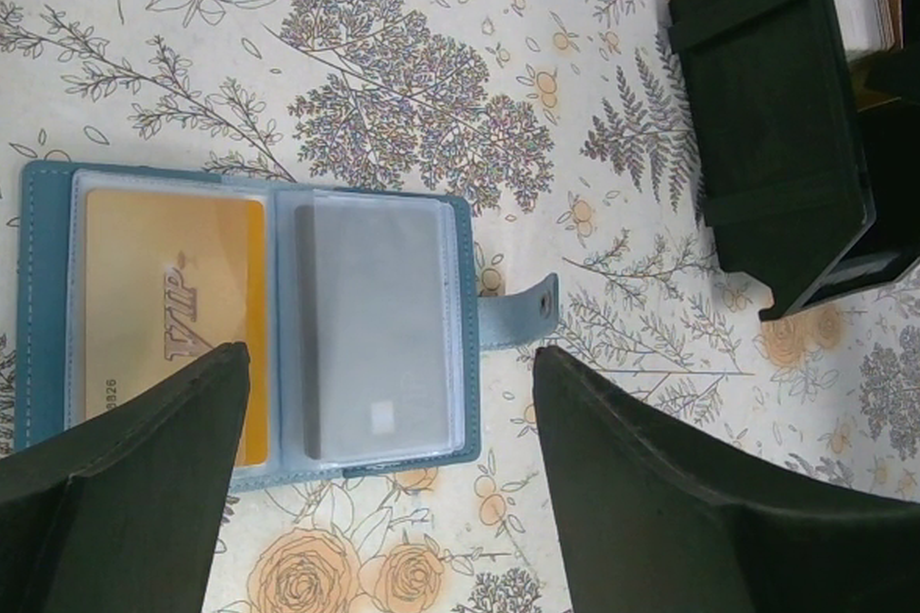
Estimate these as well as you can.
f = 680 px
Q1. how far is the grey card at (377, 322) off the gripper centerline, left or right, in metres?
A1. 0.006m to the left.

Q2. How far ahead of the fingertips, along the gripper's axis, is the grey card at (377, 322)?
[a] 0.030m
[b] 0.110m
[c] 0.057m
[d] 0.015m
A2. c

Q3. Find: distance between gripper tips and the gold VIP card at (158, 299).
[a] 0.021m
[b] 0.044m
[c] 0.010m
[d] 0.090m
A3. d

